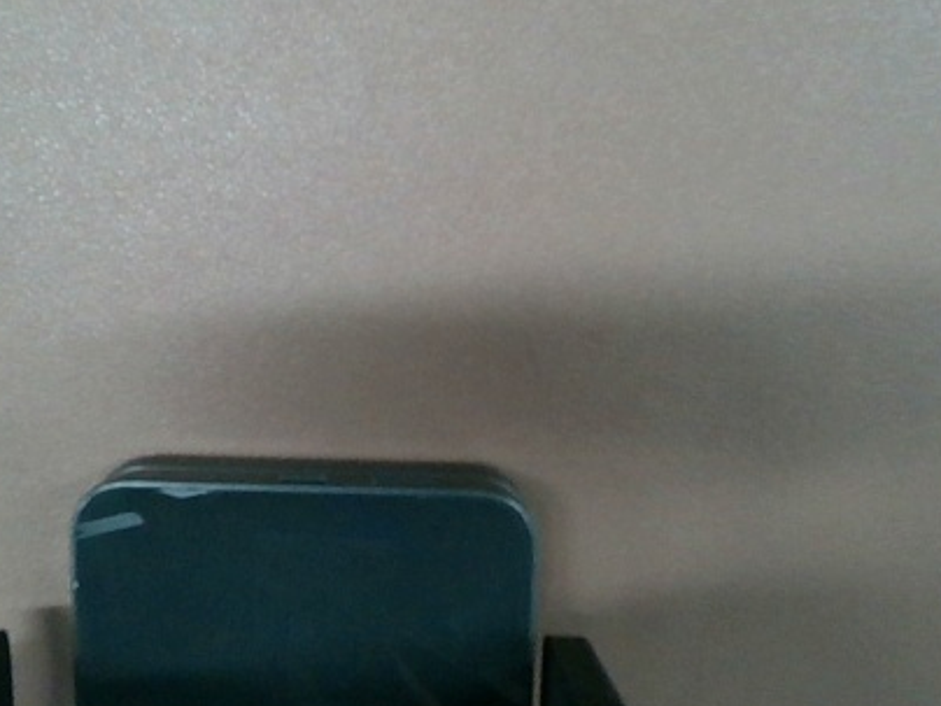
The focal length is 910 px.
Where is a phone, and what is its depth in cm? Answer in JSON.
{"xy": [303, 662], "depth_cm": 14.0}
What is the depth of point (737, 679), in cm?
15.2
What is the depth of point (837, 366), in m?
0.15
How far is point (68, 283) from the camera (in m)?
0.15
